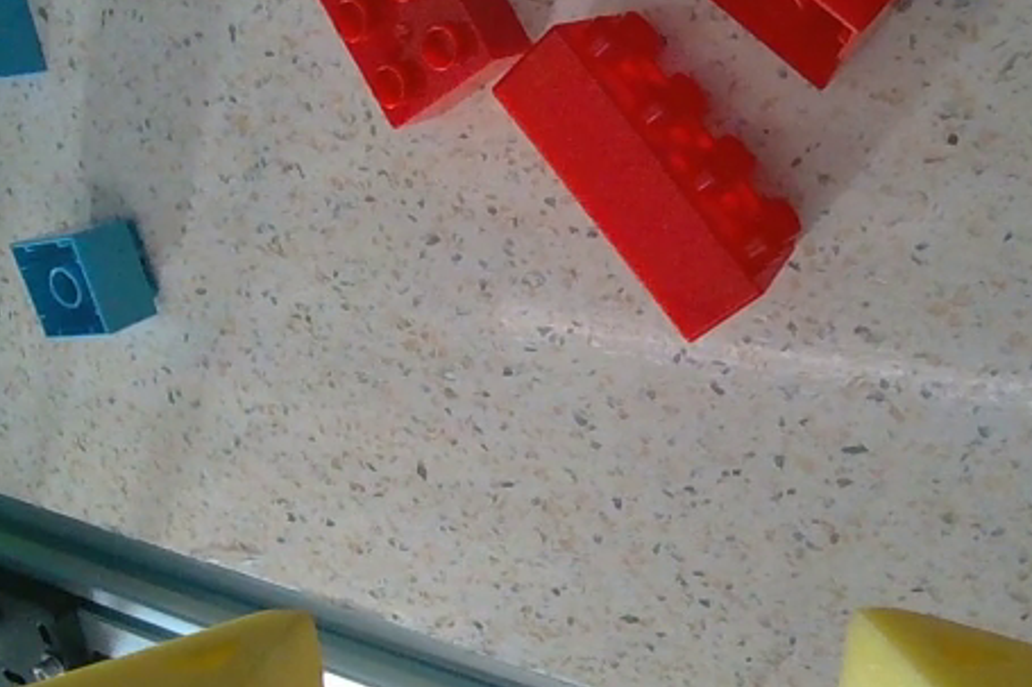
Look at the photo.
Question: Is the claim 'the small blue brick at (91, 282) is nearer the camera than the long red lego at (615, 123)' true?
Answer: no

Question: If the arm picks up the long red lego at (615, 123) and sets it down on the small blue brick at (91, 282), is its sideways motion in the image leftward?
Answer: yes

